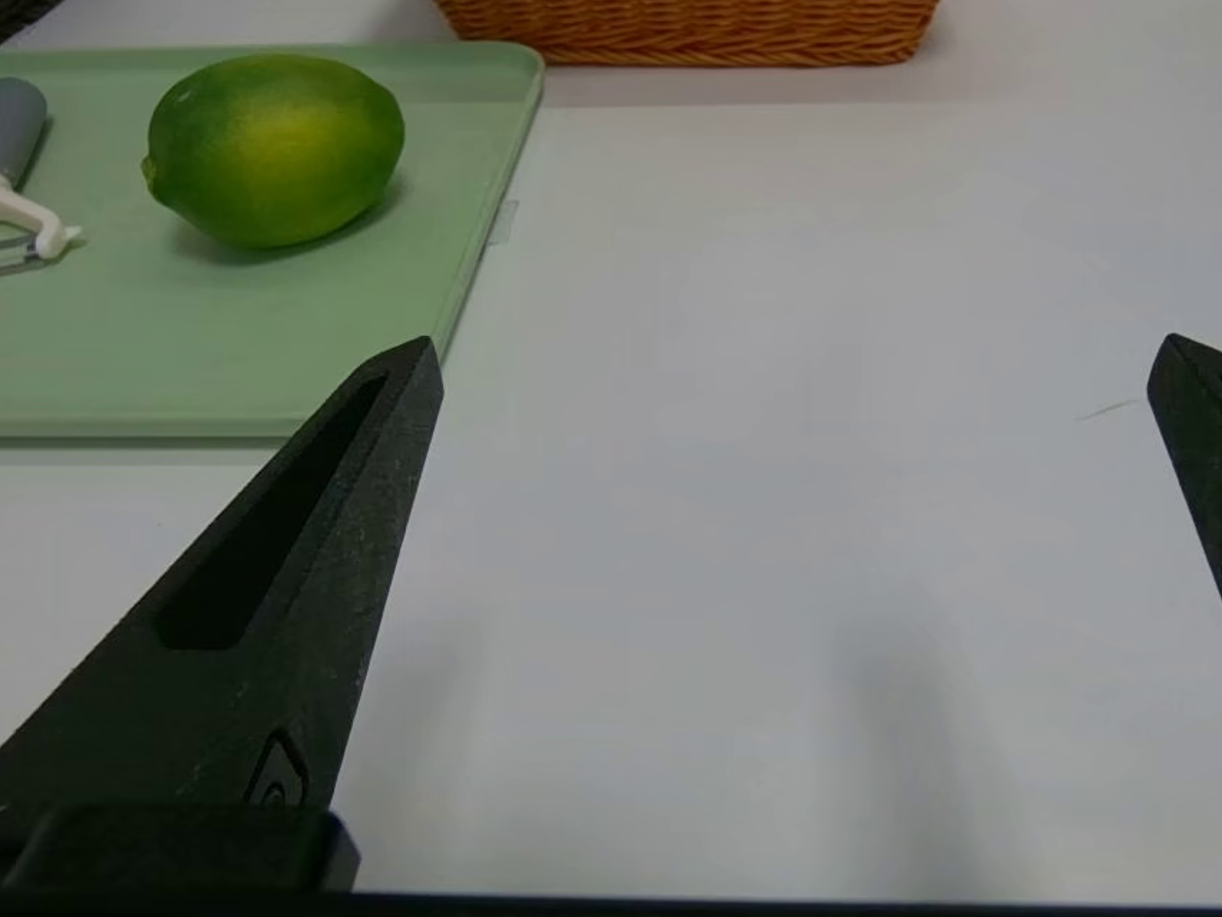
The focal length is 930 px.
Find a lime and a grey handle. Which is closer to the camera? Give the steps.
Lime: at (274, 125), depth ≈ 29.9 cm
Grey handle: at (12, 108), depth ≈ 38.4 cm
Depths: 29.9 < 38.4
Answer: lime
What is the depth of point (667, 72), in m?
0.450
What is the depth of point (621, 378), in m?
0.286
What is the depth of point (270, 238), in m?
0.320
